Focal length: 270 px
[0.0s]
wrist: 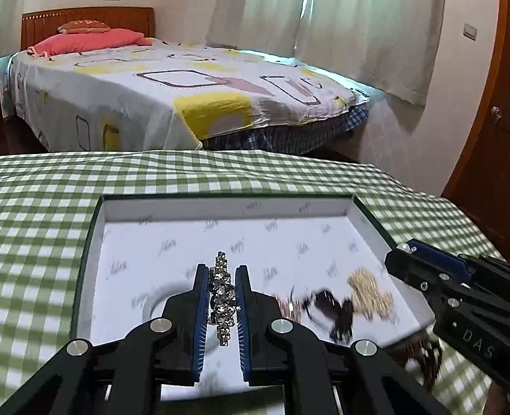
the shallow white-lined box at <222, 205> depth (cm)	30.8
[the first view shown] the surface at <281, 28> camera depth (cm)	150.3
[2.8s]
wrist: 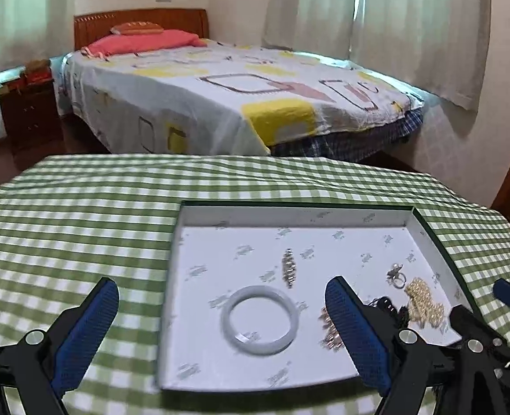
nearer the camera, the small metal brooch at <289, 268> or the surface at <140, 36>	small metal brooch at <289, 268>
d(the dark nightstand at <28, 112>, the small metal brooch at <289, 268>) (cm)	202.7
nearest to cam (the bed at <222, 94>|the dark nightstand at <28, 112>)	bed
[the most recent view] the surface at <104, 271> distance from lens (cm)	24.5
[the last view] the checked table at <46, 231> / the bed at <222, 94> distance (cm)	45.4
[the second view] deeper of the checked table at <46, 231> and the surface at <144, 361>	checked table at <46, 231>
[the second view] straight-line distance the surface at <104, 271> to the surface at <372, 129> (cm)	97.1
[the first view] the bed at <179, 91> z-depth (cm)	53.1
